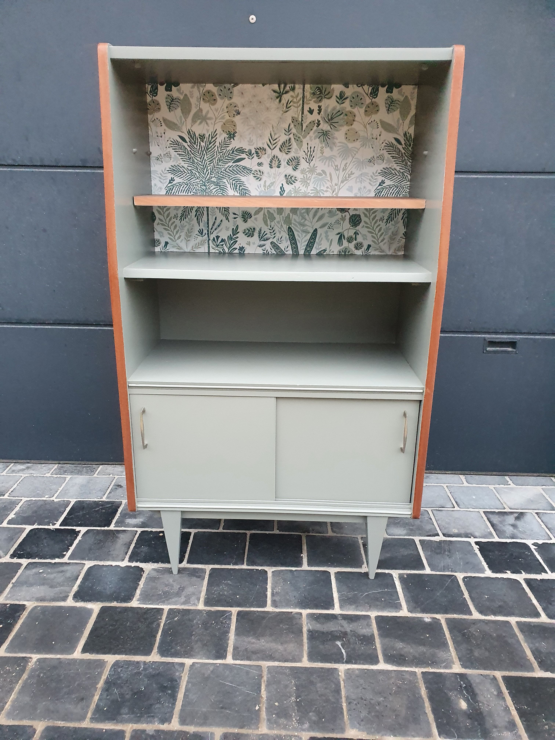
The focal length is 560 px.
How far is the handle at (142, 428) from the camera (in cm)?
133.0
